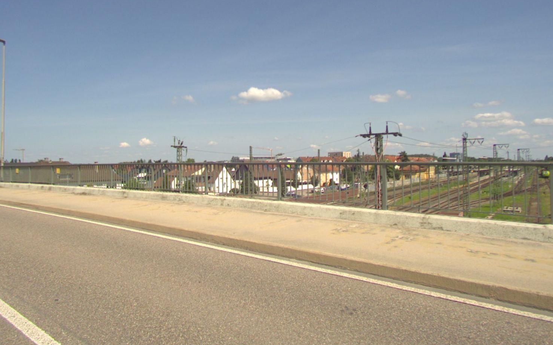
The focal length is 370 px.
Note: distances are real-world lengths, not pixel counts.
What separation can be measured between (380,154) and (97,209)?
20.0 m

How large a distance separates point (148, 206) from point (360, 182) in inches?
225

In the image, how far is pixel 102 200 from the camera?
39.9 feet

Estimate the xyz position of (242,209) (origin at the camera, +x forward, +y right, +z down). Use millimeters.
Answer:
(9205, -858, 886)

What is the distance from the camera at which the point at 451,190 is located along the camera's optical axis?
6.66 meters

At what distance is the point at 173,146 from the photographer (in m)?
36.3

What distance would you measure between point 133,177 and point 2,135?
1387cm

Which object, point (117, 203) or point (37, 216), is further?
point (117, 203)

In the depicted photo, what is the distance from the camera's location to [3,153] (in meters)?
20.4

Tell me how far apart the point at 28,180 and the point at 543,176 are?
64.9ft

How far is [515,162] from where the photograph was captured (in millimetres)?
6145

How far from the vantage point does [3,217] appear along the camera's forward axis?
930 cm

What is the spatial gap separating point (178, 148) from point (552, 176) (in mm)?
33364

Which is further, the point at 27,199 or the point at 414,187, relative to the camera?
the point at 27,199

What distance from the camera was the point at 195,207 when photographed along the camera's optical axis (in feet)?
31.9

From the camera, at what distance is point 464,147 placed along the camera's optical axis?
188ft

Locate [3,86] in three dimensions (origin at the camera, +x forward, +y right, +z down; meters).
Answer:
(20.30, -16.01, -4.90)

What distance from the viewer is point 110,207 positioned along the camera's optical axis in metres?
10.1

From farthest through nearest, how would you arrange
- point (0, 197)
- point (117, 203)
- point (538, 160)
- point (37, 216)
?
point (0, 197)
point (117, 203)
point (37, 216)
point (538, 160)

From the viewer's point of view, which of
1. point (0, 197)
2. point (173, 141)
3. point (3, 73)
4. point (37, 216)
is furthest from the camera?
point (173, 141)

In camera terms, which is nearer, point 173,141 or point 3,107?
point 3,107

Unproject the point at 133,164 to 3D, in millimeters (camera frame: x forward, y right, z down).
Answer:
(12286, -4855, -270)

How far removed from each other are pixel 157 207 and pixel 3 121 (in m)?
16.9
